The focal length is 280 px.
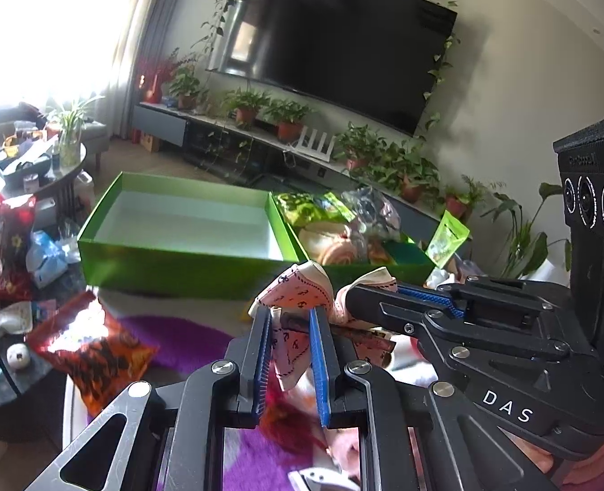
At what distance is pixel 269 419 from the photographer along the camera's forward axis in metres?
0.210

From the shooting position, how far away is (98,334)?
0.648 feet

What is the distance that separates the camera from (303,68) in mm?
1550

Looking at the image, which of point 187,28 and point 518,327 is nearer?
point 518,327

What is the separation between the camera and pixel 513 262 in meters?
1.323

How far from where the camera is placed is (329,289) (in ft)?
0.430

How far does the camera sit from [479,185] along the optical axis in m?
1.423

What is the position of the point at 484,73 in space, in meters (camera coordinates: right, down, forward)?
(1.146, -1.057, 1.191)

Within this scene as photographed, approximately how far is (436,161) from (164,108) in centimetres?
203.8

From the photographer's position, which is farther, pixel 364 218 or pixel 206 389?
pixel 364 218

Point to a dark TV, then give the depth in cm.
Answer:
(339, 53), 142.0 cm

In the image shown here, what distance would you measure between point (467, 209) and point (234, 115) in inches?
64.20

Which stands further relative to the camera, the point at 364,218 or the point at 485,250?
the point at 485,250

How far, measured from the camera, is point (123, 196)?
394mm

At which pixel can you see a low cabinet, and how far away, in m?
(222, 143), 1.772 m

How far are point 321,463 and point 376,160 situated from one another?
1.496 m

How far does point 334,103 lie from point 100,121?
6.599 feet

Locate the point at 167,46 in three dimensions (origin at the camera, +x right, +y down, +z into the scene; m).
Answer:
(-1.182, -1.781, 1.778)

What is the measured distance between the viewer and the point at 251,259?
0.311m
